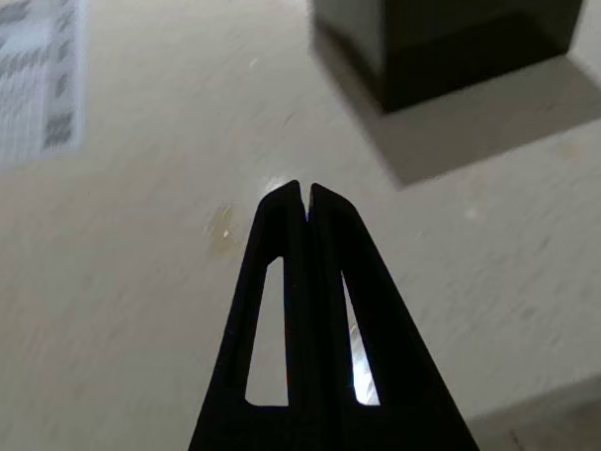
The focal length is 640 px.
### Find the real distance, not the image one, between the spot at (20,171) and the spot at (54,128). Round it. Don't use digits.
four centimetres

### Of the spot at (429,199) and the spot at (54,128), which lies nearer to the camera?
the spot at (429,199)

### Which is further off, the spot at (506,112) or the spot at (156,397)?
the spot at (506,112)

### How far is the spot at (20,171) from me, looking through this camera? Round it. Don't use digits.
forty-one centimetres

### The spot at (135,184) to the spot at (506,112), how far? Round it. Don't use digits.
twenty-four centimetres

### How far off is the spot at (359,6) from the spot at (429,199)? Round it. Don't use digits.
twelve centimetres

